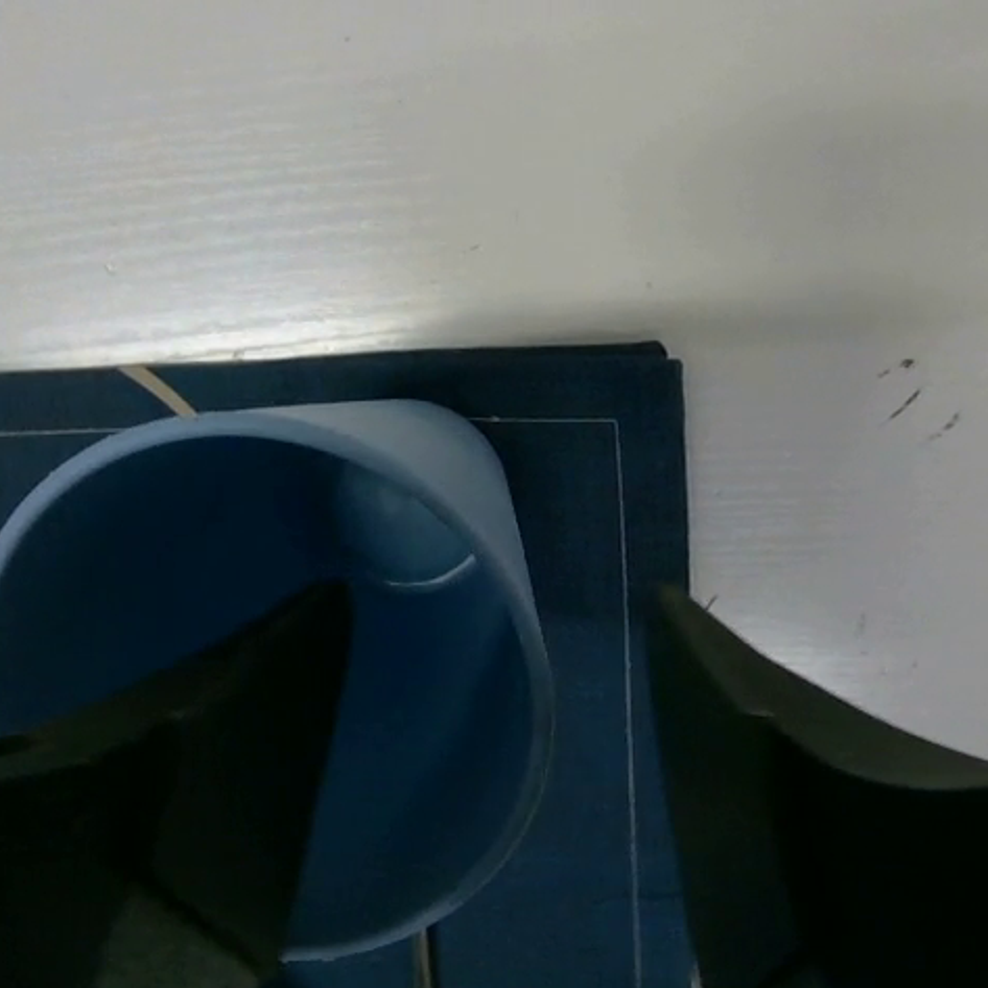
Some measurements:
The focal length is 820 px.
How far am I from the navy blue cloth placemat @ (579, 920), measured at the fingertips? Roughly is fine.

approximately 18 cm

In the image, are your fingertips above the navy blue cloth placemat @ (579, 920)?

yes

